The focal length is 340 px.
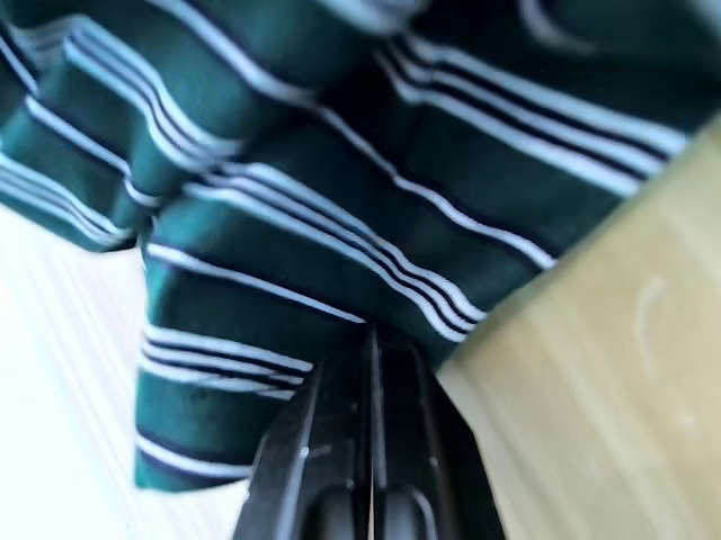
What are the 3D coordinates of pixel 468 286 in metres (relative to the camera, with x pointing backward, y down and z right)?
(-0.080, -0.001, 0.024)

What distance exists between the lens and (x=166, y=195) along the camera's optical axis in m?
0.079

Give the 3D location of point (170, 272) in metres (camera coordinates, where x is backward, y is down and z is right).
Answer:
(-0.074, -0.004, -0.042)

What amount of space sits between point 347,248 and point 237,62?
0.042 m

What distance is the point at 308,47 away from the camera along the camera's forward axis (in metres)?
0.061

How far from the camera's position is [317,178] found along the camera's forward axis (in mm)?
73

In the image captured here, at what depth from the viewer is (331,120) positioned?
0.072m

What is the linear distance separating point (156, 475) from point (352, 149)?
8.7 cm

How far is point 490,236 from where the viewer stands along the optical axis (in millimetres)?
74

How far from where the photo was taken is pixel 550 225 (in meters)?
0.069

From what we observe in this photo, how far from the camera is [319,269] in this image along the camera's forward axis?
82 millimetres

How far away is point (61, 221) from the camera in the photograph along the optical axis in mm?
99

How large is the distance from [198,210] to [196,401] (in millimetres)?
43

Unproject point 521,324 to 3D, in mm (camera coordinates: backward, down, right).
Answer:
(-80, 7, 36)

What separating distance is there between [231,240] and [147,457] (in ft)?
0.178

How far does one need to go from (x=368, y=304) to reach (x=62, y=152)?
0.284 feet

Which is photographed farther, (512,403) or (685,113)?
(512,403)

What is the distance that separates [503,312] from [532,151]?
0.110ft

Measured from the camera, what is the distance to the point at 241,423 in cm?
8.2

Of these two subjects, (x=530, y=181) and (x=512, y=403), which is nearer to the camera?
(x=530, y=181)
